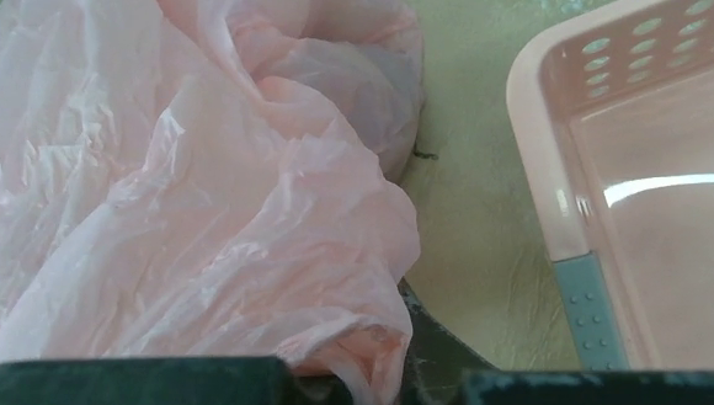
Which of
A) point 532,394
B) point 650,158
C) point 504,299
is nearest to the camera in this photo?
point 532,394

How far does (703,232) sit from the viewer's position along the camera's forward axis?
200 mm

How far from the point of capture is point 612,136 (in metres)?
0.216

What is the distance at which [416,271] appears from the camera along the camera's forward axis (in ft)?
0.823

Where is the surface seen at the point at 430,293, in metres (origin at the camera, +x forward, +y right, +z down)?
(0.248, 0.034, 0.042)

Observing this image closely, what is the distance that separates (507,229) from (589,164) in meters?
0.044

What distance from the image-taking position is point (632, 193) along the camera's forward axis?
8.34 inches

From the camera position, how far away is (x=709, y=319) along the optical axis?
198 mm

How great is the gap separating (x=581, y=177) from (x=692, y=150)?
4.7 cm

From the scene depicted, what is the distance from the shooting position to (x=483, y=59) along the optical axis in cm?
24.4

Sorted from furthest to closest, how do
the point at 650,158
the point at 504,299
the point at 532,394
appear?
the point at 504,299 > the point at 650,158 > the point at 532,394

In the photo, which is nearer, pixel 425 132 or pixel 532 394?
pixel 532 394

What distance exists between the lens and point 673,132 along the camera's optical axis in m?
0.206

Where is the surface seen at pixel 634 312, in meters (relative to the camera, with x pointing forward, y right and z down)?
(0.209, 0.111, 0.044)

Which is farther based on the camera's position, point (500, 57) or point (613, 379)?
point (500, 57)

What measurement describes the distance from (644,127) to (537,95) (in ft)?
0.290

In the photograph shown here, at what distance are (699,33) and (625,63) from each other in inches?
0.93

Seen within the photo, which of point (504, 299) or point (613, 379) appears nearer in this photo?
point (613, 379)

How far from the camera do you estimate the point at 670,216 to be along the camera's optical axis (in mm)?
205

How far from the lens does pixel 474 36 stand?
24.6cm

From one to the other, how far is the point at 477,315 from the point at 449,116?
0.093m

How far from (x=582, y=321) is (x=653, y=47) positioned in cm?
9.4

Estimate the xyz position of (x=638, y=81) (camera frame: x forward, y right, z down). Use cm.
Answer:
(19.7, 10.7, -4.6)
